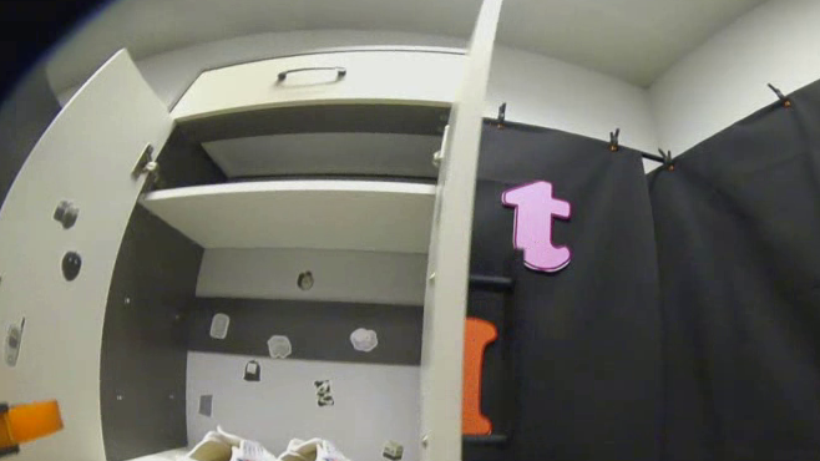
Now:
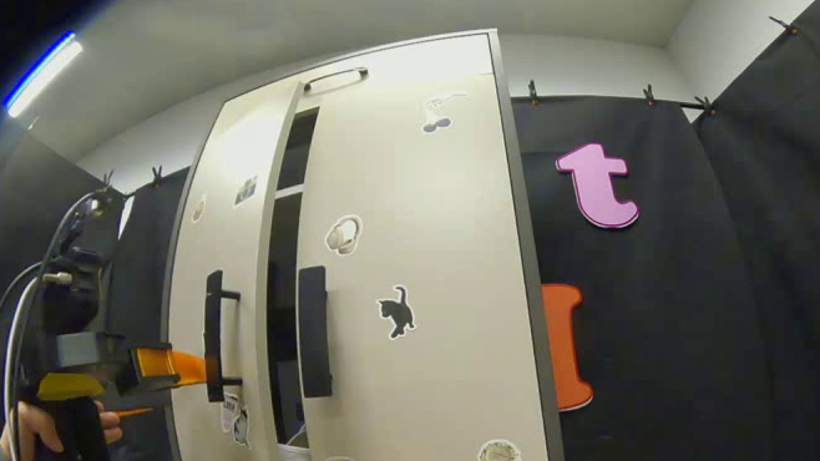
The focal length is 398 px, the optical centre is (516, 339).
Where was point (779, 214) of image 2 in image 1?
[709, 284]
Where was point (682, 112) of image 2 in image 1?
[641, 163]
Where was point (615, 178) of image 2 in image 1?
[555, 220]
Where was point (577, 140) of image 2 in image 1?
[529, 174]
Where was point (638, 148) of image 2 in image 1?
[586, 193]
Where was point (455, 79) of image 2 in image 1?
[435, 94]
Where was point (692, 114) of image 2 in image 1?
[650, 165]
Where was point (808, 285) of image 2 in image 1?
[721, 356]
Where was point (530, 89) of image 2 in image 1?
[500, 111]
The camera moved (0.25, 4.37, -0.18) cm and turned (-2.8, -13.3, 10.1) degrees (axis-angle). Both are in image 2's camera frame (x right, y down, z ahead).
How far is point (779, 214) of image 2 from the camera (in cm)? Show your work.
Match in image 1: (709, 284)
Lens distortion: too large to triangulate
Estimated depth ≈ 77.5 cm
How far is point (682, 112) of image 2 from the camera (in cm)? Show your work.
Match in image 1: (641, 163)
Lens distortion: too large to triangulate
Estimated depth ≈ 98.0 cm
